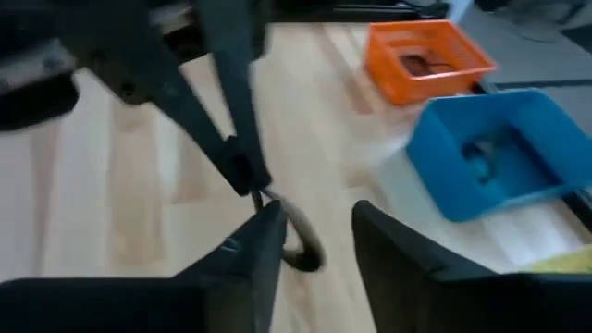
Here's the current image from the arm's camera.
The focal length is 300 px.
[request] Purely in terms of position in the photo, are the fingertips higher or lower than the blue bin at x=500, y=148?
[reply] lower
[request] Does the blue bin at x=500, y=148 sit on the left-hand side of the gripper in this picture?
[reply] no
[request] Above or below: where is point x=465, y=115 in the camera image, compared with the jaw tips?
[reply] above
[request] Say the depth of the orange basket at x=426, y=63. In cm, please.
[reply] approximately 45.7 centimetres
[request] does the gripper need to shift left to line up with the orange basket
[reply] no
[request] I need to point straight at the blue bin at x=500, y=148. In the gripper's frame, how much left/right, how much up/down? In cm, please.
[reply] 26.0 centimetres to the right, 6.3 centimetres down
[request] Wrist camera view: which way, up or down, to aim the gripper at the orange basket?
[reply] up
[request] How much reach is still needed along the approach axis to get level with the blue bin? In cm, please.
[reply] approximately 27.8 centimetres
